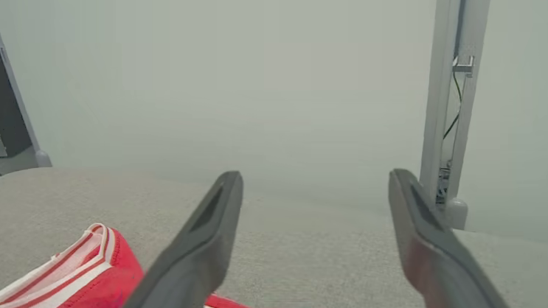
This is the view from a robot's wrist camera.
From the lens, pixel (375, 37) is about twenty-three inches away.
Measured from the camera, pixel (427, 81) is twenty-three inches away.
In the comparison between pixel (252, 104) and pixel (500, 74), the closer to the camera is pixel (500, 74).
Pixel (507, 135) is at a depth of twenty-three inches.
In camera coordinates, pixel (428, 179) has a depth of twenty-six inches.
